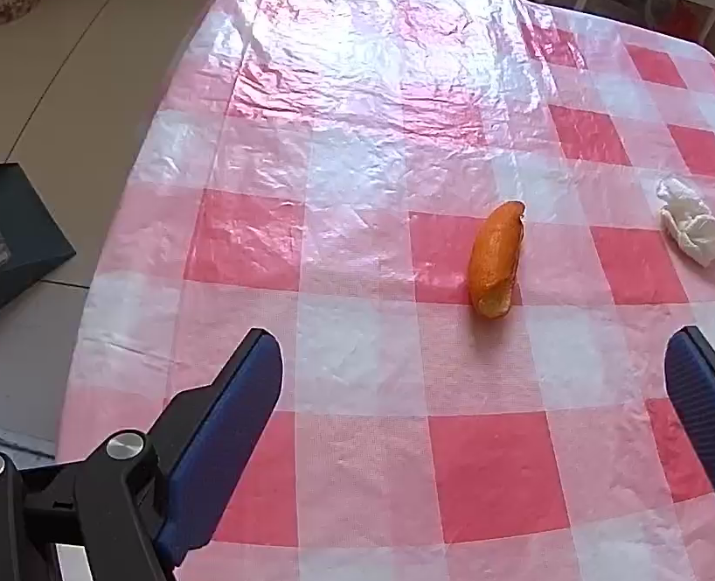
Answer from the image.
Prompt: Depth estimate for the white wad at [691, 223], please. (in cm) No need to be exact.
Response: 29 cm

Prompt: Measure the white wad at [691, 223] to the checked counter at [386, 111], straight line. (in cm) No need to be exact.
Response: 21 cm

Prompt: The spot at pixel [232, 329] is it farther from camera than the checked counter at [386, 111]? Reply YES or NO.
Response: NO

